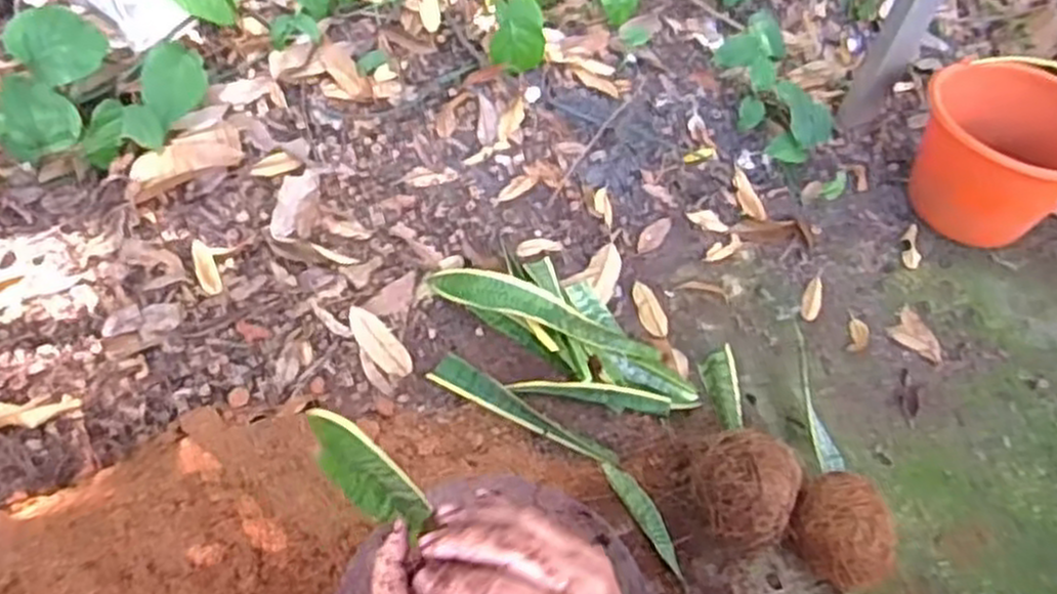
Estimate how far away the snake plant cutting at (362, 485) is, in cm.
57.6
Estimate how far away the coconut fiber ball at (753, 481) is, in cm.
93.0
